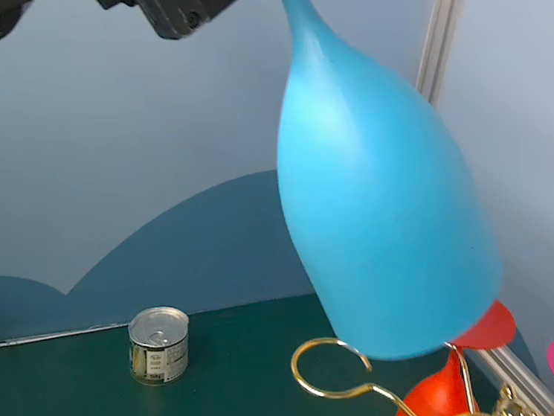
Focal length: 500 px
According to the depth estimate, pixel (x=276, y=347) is 77cm from the camera.
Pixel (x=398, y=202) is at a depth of 17cm.
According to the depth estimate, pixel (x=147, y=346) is 67cm from the camera.
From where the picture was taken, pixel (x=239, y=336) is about 79cm away.
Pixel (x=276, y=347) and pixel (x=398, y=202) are 64cm apart.
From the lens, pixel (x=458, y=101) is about 79cm away.
